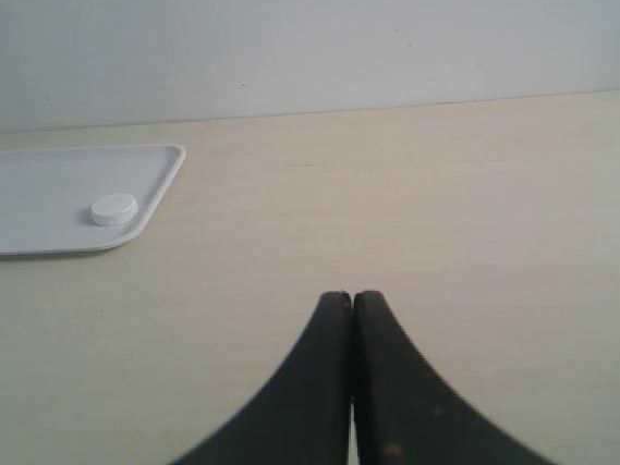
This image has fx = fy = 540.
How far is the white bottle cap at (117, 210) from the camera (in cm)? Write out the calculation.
Physical size ≈ 4.1 cm
Endpoints: (92, 210), (137, 210)
Size in the image = 137 − 92 = 45 px
Distance from the camera = focal length × physical size ÷ size in the image = 540 × 4.1 ÷ 45 = 49.2 cm
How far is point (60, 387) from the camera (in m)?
0.351
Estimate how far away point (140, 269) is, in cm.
44.9
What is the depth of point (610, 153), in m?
0.579
